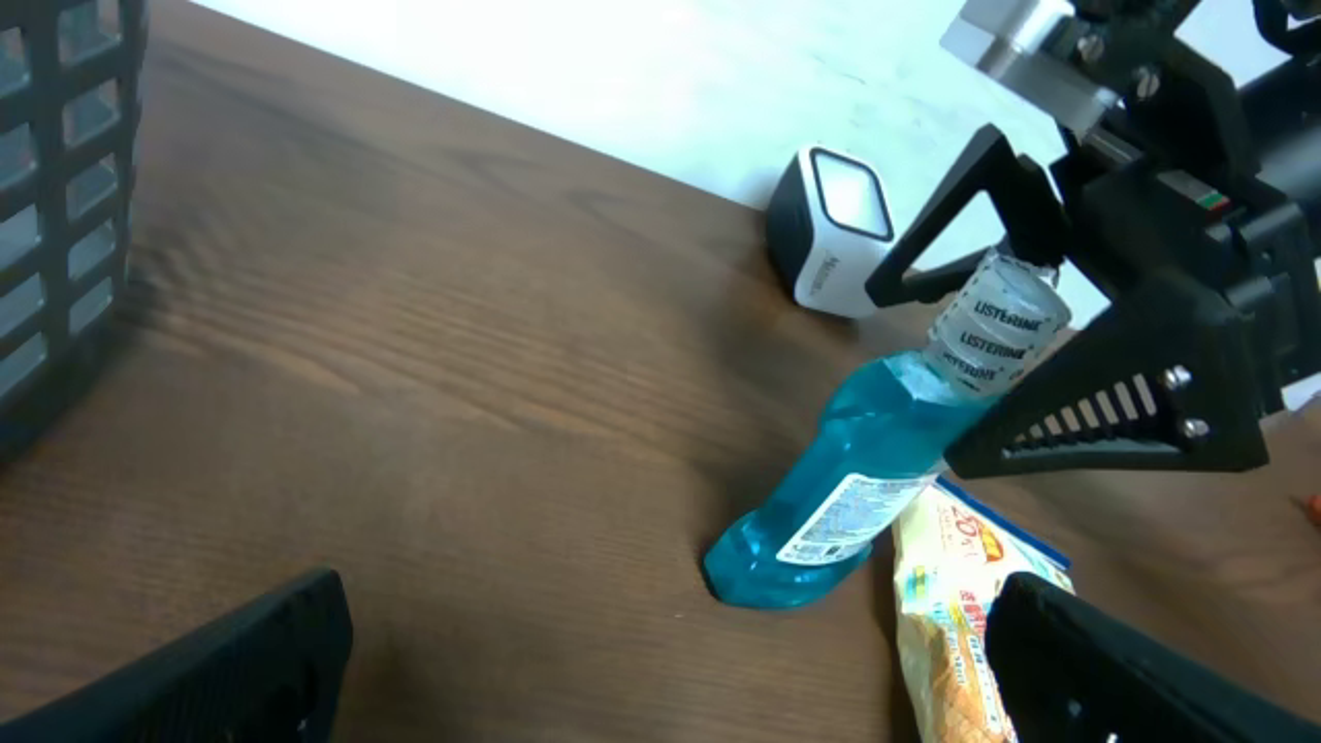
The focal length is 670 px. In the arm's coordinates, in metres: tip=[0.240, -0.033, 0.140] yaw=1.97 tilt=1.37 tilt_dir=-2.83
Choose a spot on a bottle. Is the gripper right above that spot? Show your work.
Bottle: at (867, 479)
Where the gripper would land: below the picture
Gap right in the picture ~ 0.100 m
Gap up in the picture ~ 0.106 m
Picture right, in the arm's axes = (cos(yaw), sin(yaw)) = (cos(1.97), sin(1.97)) = (-0.389, 0.921)
Picture up, in the arm's axes = (-sin(yaw), cos(yaw)) = (-0.921, -0.389)
Move = gap right * picture right + gap up * picture up = 0.100 * (-0.389, 0.921) + 0.106 * (-0.921, -0.389) = (-0.137, 0.051) m
Target = tip + move = (0.240, -0.033) + (-0.137, 0.051) = (0.103, 0.018) m
Length of the move = sqrt((-0.137)**2 + 0.051**2) = 0.146 m
Lined up (within 0.02 m)? 0.146 >= 0.02, so no
